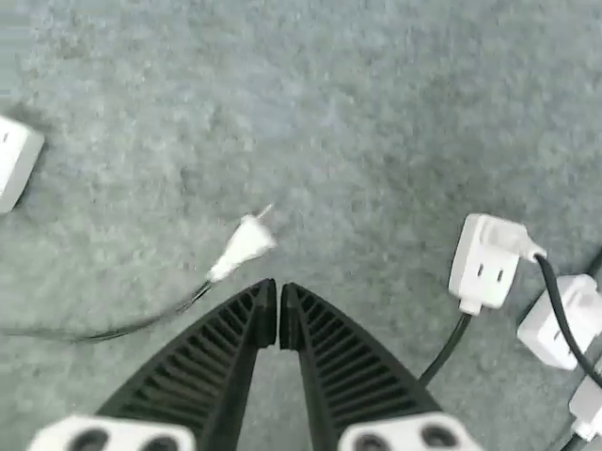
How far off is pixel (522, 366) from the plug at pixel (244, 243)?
0.185 m
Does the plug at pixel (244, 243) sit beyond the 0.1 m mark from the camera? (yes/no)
yes
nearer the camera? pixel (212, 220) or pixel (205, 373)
pixel (205, 373)
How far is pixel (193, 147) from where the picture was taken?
0.251 m
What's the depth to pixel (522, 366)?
0.260 m
